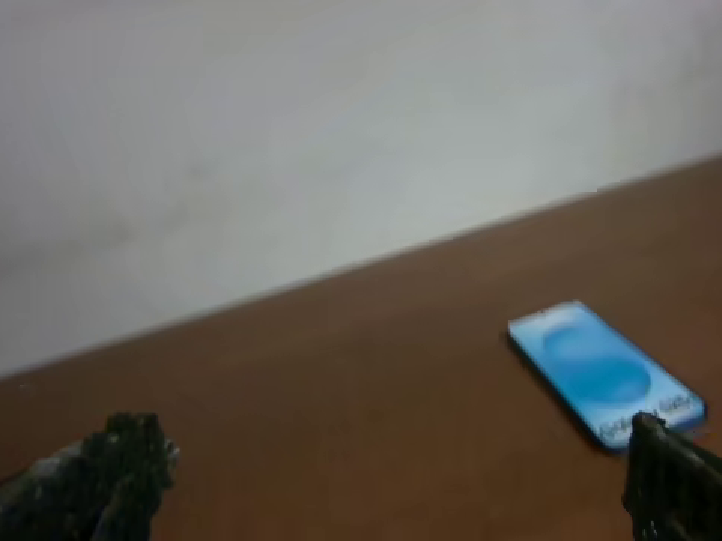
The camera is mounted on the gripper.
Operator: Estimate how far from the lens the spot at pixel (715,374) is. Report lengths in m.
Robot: 0.327 meters.
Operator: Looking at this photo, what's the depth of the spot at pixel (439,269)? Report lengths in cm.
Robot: 58.9 centimeters.
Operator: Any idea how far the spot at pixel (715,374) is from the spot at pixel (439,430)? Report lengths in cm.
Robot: 20.3 centimeters.
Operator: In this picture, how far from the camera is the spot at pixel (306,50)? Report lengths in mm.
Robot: 556 millimeters.
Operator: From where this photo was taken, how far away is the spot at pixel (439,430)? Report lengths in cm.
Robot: 35.5 centimeters.
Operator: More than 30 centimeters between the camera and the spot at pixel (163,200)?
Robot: Yep.
